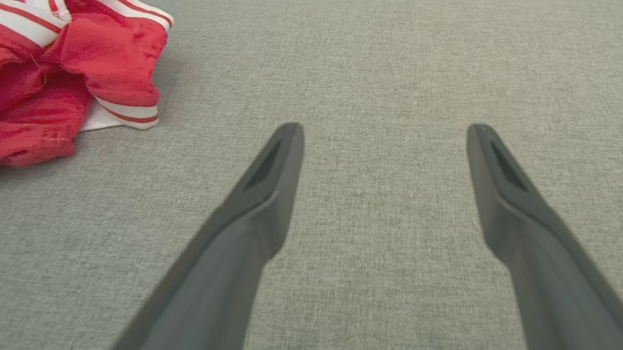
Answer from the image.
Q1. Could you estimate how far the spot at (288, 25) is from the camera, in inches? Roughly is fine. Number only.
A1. 13

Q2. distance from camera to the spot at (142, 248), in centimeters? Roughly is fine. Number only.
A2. 20

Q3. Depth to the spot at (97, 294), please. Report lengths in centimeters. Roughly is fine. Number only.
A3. 19

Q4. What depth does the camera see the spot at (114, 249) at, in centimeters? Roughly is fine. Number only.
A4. 20

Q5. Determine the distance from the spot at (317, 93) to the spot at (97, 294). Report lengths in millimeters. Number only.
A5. 151

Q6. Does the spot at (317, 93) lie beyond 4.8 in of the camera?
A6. Yes

